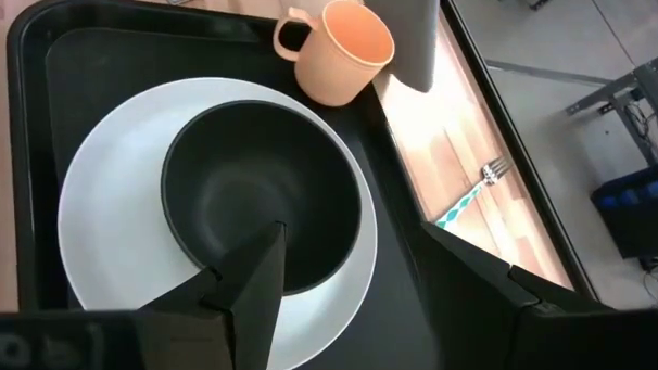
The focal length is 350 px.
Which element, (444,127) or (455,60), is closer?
(444,127)

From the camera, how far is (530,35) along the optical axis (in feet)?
9.254

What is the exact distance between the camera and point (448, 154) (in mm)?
504

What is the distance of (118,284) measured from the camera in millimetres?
246

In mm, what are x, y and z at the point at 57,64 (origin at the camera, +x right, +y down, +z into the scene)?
(-240, -106, 305)

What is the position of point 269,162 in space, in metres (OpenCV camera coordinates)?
(-0.054, -0.021, 0.321)

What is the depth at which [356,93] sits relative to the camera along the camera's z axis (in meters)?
0.412

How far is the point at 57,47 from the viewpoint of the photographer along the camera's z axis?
311mm

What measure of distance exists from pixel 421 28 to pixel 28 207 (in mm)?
409

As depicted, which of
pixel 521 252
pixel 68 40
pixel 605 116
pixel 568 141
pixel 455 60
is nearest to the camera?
pixel 68 40

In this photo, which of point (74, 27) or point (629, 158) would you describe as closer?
point (74, 27)

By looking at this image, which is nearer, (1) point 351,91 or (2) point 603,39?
(1) point 351,91

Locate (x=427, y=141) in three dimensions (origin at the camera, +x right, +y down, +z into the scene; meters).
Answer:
(0.137, -0.061, 0.493)

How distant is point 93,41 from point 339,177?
0.876ft

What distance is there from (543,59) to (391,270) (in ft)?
10.134

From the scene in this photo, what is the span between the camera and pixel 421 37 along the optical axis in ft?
1.370

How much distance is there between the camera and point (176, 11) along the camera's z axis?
14.04 inches

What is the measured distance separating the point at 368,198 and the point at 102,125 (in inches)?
9.57

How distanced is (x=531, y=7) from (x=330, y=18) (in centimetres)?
347.5

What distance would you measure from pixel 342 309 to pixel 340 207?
0.306 feet

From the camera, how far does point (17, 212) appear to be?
23.2 cm

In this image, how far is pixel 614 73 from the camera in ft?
10.892

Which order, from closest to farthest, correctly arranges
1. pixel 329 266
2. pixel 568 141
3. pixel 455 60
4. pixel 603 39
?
pixel 329 266 < pixel 455 60 < pixel 568 141 < pixel 603 39
